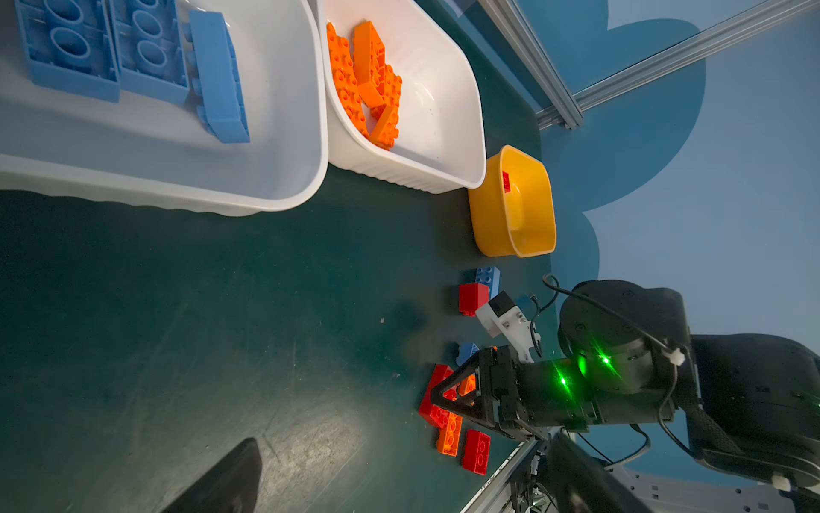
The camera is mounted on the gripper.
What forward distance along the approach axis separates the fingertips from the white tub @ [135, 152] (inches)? 5 in
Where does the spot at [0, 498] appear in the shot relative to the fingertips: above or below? Below
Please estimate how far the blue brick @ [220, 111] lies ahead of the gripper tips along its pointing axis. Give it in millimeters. 146 mm
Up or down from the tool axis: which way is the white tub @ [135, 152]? Up
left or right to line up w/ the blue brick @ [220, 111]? Left
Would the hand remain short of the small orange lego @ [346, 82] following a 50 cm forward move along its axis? No
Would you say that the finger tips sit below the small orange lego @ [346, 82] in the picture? Yes
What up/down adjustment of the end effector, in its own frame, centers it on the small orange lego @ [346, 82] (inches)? Up by 5 in
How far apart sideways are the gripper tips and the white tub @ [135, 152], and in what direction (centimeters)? Left by 16 cm
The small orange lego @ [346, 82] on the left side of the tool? Yes
